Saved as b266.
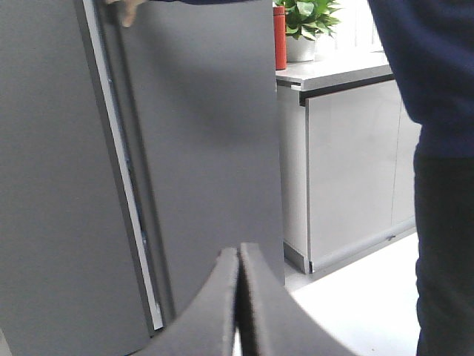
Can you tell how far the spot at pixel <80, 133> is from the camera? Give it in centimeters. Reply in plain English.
Depth: 83.7 cm.

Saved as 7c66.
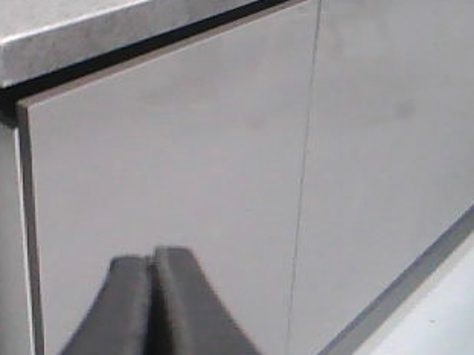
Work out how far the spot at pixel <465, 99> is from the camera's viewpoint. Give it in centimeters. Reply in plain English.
Around 164.0 cm.

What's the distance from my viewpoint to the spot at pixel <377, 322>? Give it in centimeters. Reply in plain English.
175.1 cm, roughly.

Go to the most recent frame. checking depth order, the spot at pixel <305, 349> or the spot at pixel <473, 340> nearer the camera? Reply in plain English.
I'd say the spot at pixel <305, 349>.

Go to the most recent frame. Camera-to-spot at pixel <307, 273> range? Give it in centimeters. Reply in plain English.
Roughly 129.1 cm.

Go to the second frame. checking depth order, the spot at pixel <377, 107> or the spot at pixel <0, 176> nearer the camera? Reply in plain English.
The spot at pixel <0, 176>.

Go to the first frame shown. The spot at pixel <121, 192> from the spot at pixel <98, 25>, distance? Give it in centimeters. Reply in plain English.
That's roughly 38.8 cm.

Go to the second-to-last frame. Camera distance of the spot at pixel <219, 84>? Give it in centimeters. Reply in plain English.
About 92.3 cm.

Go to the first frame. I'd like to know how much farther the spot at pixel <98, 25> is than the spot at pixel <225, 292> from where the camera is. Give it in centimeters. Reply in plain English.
by 68.5 cm

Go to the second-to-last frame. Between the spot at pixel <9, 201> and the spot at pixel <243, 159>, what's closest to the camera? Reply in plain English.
Looks like the spot at pixel <9, 201>.

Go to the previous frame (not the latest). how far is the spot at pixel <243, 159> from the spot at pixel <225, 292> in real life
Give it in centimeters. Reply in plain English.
I'd say 94.7 cm.

